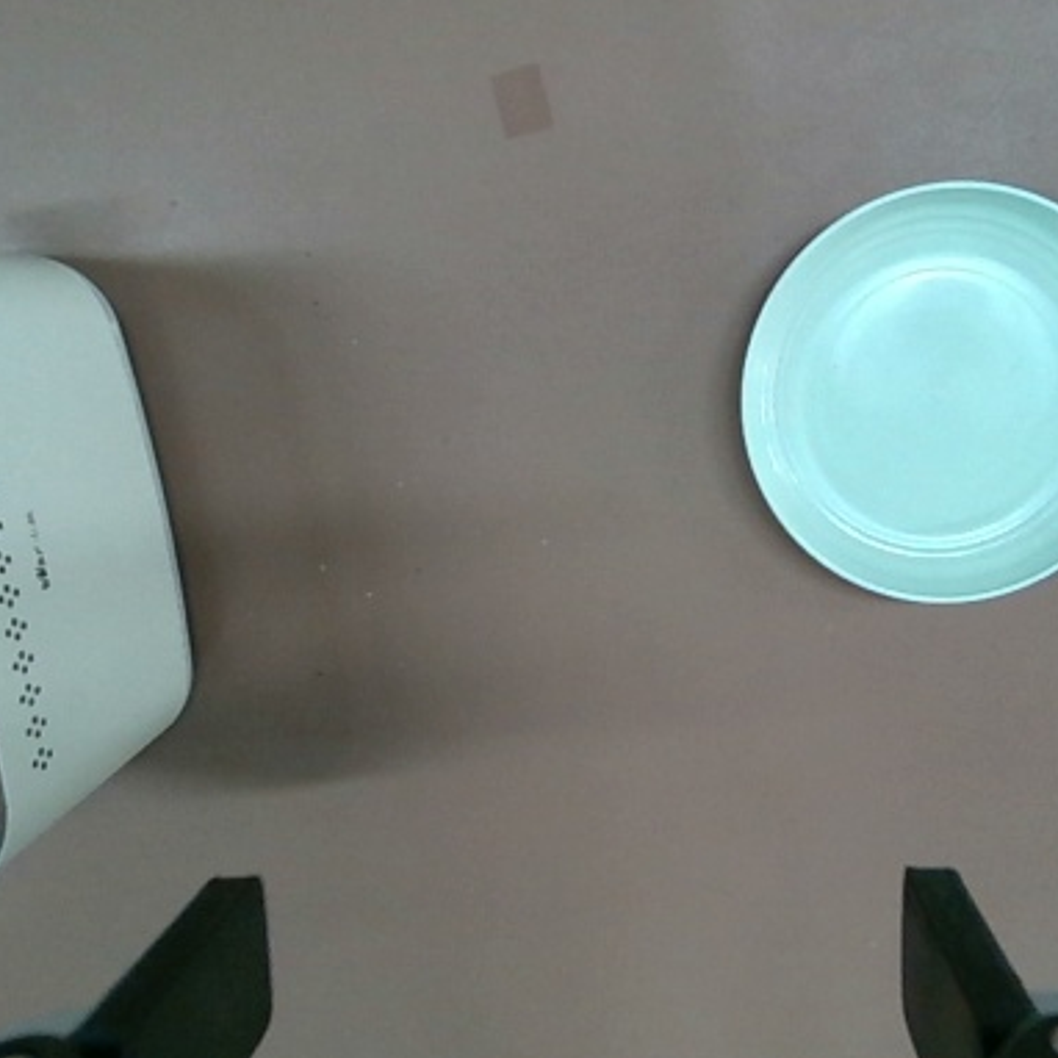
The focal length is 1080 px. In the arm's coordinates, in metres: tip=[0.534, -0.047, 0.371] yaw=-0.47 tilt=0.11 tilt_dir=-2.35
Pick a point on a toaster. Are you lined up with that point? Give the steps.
Toaster: at (18, 566)
Spot straight below the gripper: (664, 469)
Gap right in the picture: about -0.245 m
Gap up in the picture: about -0.010 m
Picture right, in the arm's axes = (cos(yaw), sin(yaw)) = (cos(-0.47), sin(-0.47)) = (0.892, -0.453)
Picture up, in the arm's axes = (-sin(yaw), cos(yaw)) = (0.453, 0.892)
Move = gap right * picture right + gap up * picture up = -0.245 * (0.892, -0.453) + (-0.010) * (0.453, 0.892) = (-0.223, 0.102) m
Target = tip + move = (0.534, -0.047) + (-0.223, 0.102) = (0.311, 0.055) m
Distance to move = sqrt((-0.223)^2 + 0.102^2) = 0.245 m
Lined up (within 0.02 m)? 0.245 >= 0.02, so no
